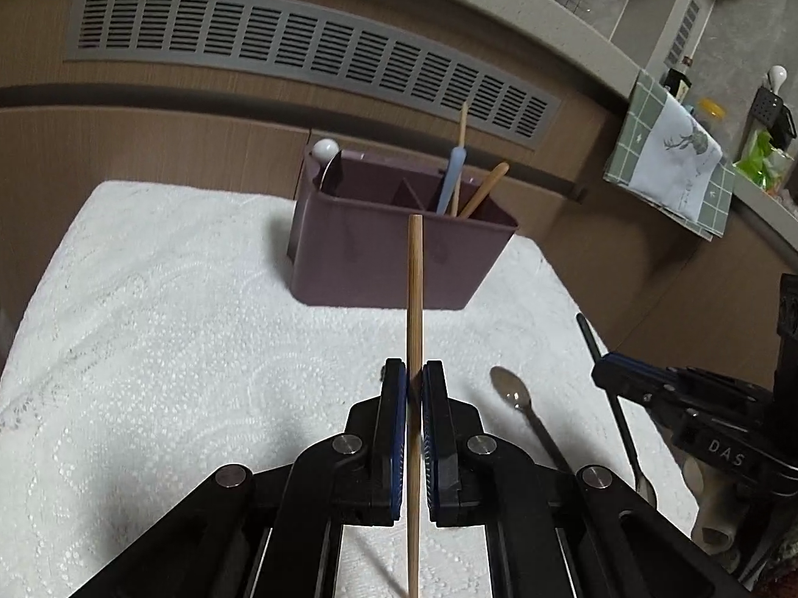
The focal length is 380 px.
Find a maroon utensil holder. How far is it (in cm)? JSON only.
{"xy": [347, 246], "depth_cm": 27.8}
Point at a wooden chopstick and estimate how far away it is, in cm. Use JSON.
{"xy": [499, 172], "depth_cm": 36.3}
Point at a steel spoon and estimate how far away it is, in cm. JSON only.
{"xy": [509, 386], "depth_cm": 31.8}
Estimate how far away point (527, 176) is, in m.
0.515
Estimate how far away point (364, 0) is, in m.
0.296
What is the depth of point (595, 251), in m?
0.672
